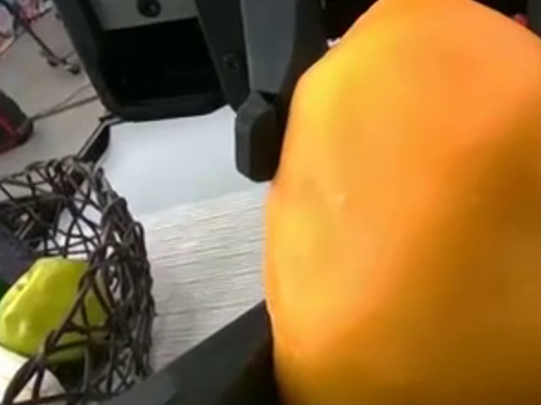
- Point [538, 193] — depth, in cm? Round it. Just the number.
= 7
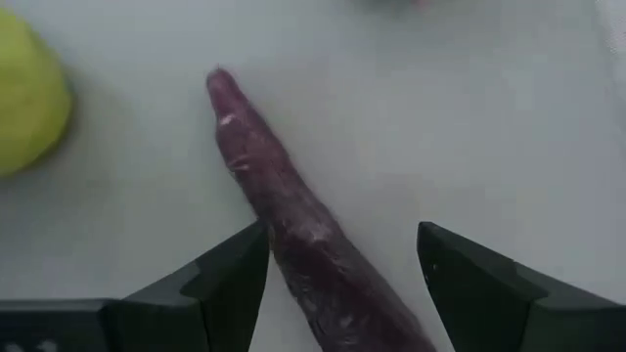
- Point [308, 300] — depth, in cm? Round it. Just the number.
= 12
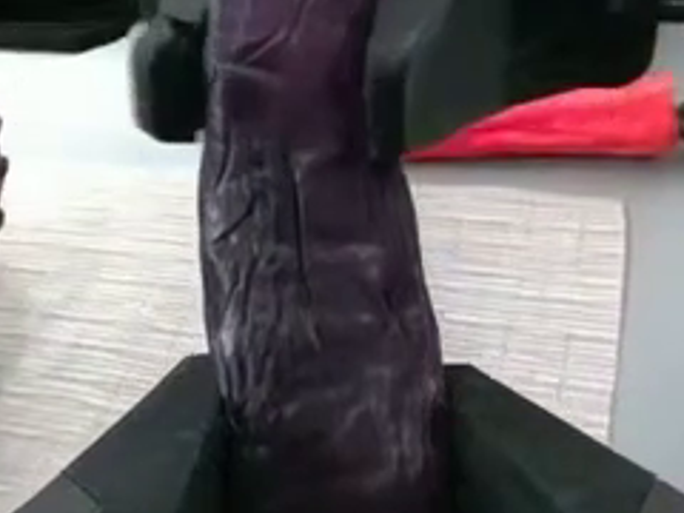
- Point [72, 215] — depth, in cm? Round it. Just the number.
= 48
